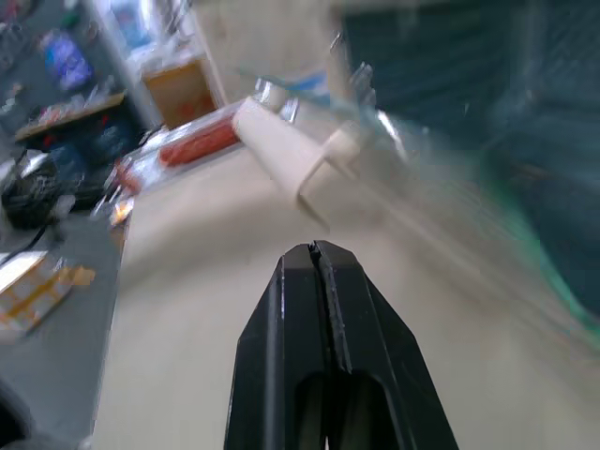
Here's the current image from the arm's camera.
Prompt: How far away from the viewer does the point at (x=279, y=281) sit? Use cm.
Response: ~7.4 centimetres

Prompt: Need depth of the point at (x=320, y=256) from the camera. Use cm.
Response: ~8.4 centimetres

Prompt: What's the range from the camera to the point at (x=357, y=320)? Use cm.
Response: ~6.4 centimetres

Prompt: The point at (x=277, y=268) from the point at (x=217, y=70), distance? Use cm.
Response: ~86.4 centimetres

